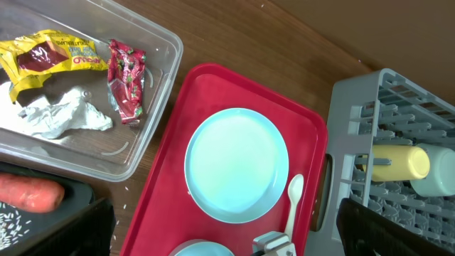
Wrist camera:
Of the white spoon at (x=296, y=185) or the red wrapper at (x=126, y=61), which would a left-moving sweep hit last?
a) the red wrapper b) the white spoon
a
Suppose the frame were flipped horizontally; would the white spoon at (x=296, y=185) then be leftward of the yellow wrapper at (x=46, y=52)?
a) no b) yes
b
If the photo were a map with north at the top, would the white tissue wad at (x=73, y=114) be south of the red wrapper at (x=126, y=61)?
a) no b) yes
b
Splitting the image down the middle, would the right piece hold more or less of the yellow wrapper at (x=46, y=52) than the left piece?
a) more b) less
b
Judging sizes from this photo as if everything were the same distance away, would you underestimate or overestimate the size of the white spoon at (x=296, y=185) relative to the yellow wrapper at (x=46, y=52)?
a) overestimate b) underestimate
b
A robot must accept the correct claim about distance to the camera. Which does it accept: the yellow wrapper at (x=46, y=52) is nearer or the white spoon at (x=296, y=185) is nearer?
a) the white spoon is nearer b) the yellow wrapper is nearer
b
